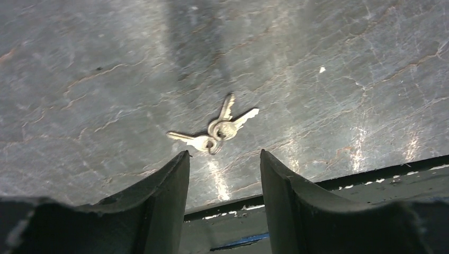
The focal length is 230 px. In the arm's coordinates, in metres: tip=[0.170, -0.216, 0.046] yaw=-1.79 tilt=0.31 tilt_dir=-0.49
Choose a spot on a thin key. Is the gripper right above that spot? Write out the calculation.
Thin key: at (203, 142)
Going straight down, the gripper lands at: (221, 124)
Gap right in the image ≈ -0.015 m
Gap up in the image ≈ -0.018 m
Image right, in the arm's axes = (cos(yaw), sin(yaw)) = (cos(-1.79), sin(-1.79)) = (-0.217, -0.976)
Image up, in the arm's axes = (-sin(yaw), cos(yaw)) = (0.976, -0.217)
Move = gap right × image right + gap up × image up = -0.015 × (-0.217, -0.976) + (-0.018) × (0.976, -0.217) = (-0.014, 0.019) m
Target = tip + move = (0.170, -0.216) + (-0.014, 0.019) = (0.156, -0.197) m
Distance to move = √((-0.014)² + 0.019²) = 0.024 m
Lined up (within 0.02 m)? 0.024 ≥ 0.02, so no
